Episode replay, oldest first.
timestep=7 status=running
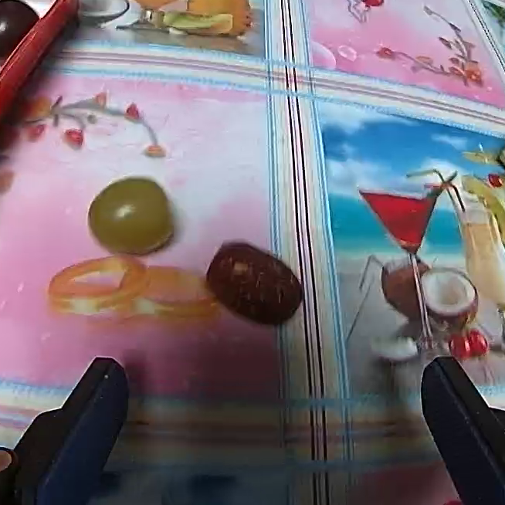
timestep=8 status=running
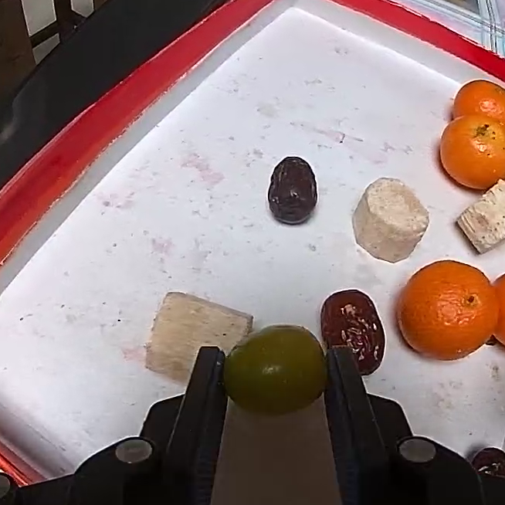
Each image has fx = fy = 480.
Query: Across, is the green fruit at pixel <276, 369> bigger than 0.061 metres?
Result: Nope.
